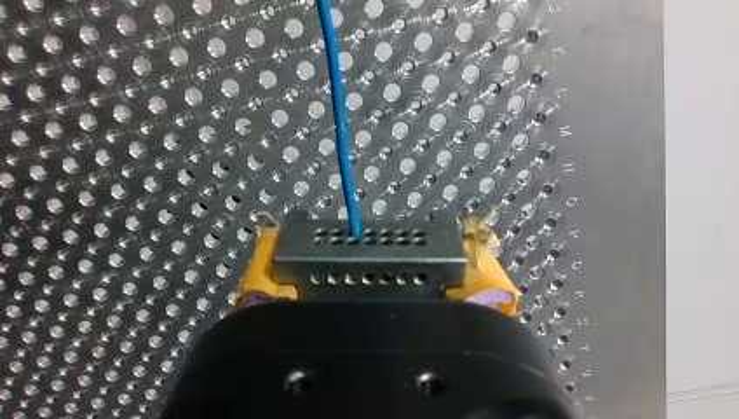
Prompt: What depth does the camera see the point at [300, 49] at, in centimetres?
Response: 26.1 centimetres

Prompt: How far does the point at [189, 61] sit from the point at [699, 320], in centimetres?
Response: 34.1 centimetres

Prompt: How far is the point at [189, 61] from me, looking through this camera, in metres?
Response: 0.265 metres

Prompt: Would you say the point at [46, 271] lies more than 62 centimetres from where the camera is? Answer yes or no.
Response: no

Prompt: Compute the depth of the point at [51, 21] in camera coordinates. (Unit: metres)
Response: 0.259 metres

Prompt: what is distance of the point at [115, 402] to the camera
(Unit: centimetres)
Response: 35.9 centimetres

